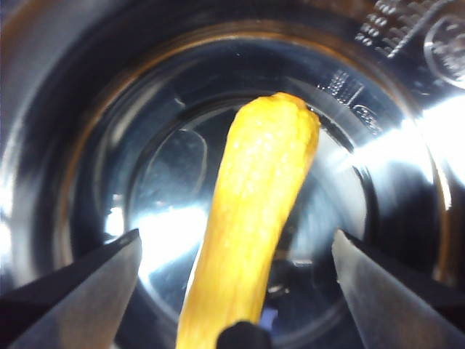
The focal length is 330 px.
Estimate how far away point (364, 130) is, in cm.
17.6
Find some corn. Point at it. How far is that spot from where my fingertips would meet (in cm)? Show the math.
Where the fingertips would meet: pixel (238, 236), depth ~ 13.4 cm
Corn: pixel (272, 142), depth ~ 12.8 cm
Ahead = object depth - fingertip depth = 12.8 - 13.4 = -0.6 cm
Right of the fingertips ~ 1.3 cm
Down from the fingertips ~ -3.8 cm
Straight-line distance = sqrt(ahead**2 + right**2 + down**2) = sqrt((-0.6)**2 + 1.3**2 + (-3.8)**2) = 4.1 cm
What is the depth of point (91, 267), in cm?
9.5
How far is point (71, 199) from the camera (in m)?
0.161
